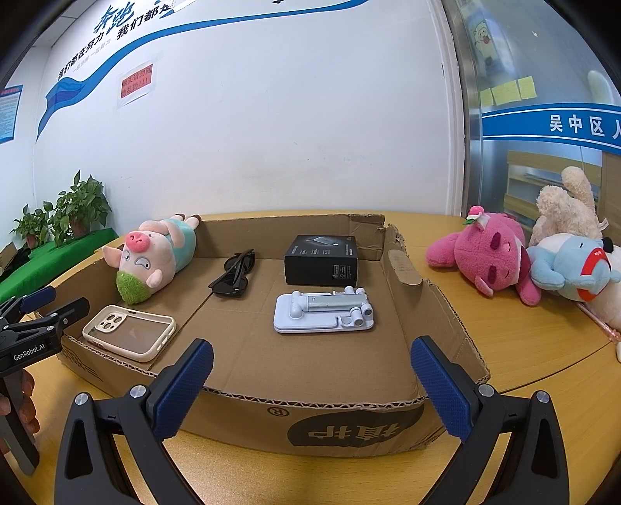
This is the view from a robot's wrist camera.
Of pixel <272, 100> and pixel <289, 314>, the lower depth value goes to pixel <289, 314>.
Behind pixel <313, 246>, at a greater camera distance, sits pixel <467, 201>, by 42.1 cm.
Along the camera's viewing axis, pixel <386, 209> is 85.9 cm out.
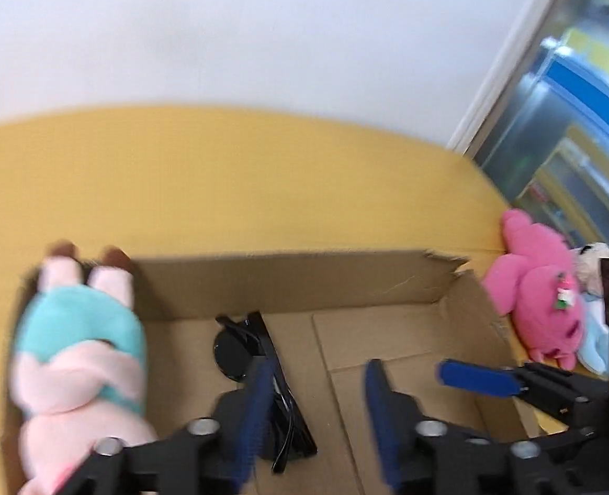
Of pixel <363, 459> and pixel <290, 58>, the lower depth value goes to pixel <363, 459>.
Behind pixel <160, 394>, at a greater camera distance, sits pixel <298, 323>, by 8.9 cm.
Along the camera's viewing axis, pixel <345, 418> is 26.1 cm out.
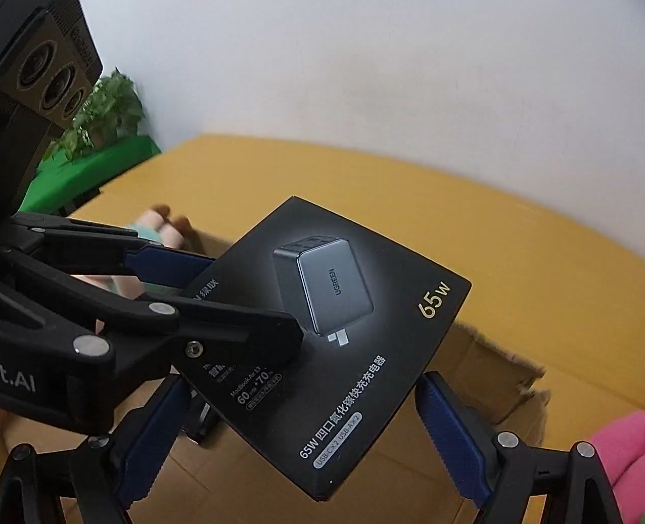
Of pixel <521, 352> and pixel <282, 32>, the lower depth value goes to pixel <521, 352>.
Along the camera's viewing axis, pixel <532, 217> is 47.5 cm out.
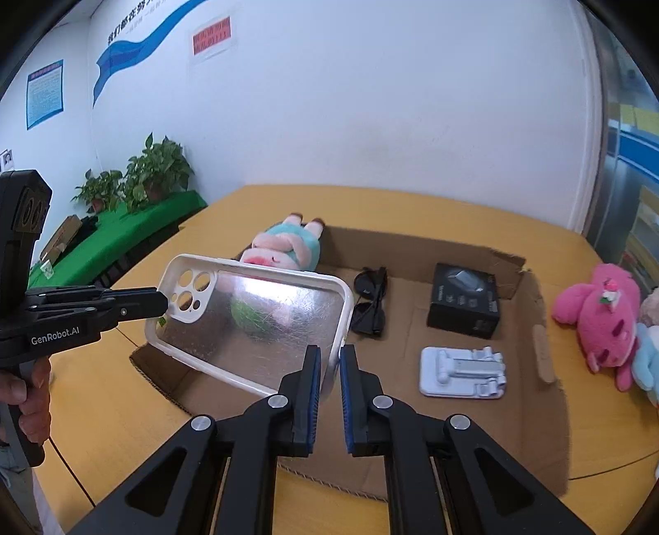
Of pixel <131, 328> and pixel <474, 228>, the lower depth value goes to pixel <131, 328>.
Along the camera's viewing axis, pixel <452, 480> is 4.9 cm out.
